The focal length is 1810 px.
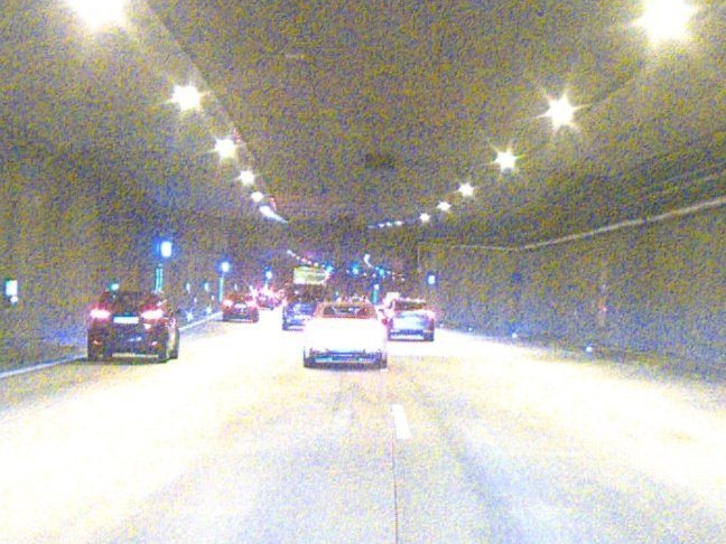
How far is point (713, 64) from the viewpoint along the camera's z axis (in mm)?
26999

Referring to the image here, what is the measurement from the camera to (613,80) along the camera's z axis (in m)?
29.6

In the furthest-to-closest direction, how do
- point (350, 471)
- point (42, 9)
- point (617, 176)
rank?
1. point (617, 176)
2. point (42, 9)
3. point (350, 471)

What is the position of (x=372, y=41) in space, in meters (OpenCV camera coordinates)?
(0.15, -3.19, 26.47)

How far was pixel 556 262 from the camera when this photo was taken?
68876mm

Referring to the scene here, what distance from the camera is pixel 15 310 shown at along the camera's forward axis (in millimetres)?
43902

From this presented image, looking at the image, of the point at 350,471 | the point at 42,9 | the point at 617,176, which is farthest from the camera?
the point at 617,176

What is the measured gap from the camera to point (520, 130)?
127ft

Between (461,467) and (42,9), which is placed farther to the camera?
(42,9)

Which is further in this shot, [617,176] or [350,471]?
[617,176]

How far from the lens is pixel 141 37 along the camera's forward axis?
1069 inches

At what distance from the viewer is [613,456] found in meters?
17.5

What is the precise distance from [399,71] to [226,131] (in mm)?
13521

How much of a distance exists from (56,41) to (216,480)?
14421mm

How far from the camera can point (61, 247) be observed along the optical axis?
167 ft

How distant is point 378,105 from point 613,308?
2140 centimetres

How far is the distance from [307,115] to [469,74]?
9.11 metres

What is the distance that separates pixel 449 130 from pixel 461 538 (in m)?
28.7

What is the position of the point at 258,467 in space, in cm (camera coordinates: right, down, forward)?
(-94, 168, 1642)

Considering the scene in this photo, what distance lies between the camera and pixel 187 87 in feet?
109

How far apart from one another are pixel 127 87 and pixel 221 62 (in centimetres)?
534

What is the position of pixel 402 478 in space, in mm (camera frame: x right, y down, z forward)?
(340, 1663, 15280)
